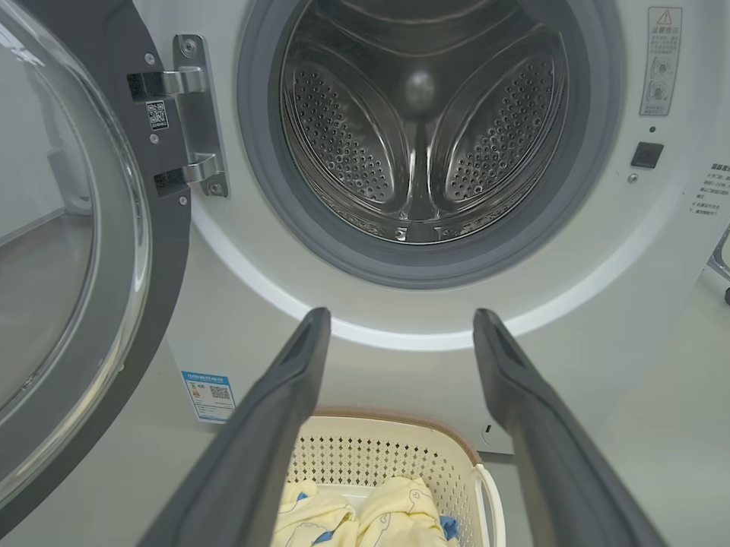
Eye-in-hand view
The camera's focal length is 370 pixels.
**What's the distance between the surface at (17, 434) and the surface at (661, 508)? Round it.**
roughly 69 centimeters

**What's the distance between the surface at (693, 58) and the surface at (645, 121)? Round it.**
roughly 5 centimeters

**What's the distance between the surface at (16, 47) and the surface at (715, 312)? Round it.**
roughly 125 centimeters

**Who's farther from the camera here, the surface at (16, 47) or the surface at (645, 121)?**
the surface at (645, 121)

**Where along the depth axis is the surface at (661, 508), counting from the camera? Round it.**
roughly 47 centimeters

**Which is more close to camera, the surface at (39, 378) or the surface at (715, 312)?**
the surface at (39, 378)

